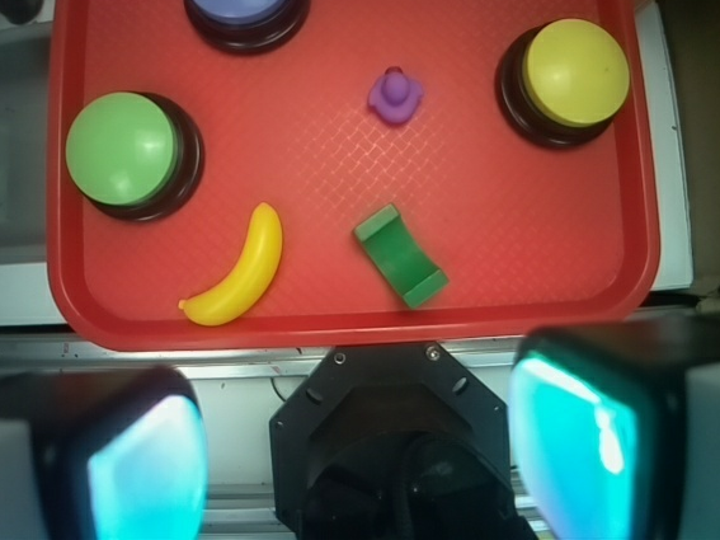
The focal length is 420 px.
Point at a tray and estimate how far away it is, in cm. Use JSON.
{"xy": [540, 235], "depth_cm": 29.0}
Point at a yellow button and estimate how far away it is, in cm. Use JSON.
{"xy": [577, 69], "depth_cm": 25.5}
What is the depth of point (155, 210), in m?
0.267
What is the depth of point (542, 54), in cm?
25.8
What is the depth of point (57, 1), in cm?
27.6
